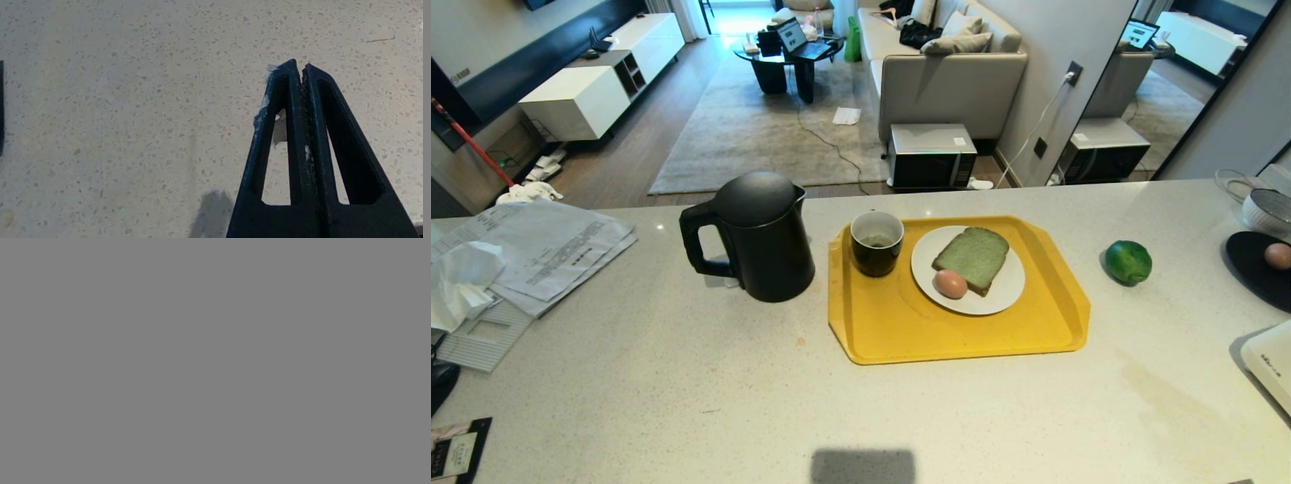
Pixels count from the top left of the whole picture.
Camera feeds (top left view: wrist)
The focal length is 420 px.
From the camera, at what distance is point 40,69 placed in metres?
0.370

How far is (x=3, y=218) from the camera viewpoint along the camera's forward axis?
0.317m

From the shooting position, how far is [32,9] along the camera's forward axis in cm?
40.2

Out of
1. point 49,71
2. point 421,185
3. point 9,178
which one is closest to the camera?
point 421,185

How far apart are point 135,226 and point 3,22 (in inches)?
9.22

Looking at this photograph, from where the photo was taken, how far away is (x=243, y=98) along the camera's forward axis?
1.088 ft

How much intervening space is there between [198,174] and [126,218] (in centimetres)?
5.7

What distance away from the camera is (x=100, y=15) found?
38.8 centimetres

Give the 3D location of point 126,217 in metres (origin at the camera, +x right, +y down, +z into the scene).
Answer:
(-0.058, 0.068, 0.304)

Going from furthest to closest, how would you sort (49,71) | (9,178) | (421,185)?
(49,71) → (9,178) → (421,185)

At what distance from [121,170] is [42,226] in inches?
2.51

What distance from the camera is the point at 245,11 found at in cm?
37.0

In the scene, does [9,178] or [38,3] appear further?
[38,3]

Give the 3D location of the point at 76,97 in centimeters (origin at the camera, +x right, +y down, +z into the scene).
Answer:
(-10.8, -1.8, 35.3)

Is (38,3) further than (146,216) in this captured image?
Yes

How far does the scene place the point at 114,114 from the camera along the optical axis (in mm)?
341

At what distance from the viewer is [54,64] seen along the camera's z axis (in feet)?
1.214

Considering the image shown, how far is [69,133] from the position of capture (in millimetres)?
339

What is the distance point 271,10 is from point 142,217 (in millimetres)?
204

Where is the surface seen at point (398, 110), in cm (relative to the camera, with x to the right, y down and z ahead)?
(14.5, -0.7, 31.0)

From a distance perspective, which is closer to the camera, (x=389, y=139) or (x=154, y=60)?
(x=389, y=139)

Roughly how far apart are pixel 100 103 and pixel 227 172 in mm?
119

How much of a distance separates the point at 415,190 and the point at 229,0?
0.225 meters
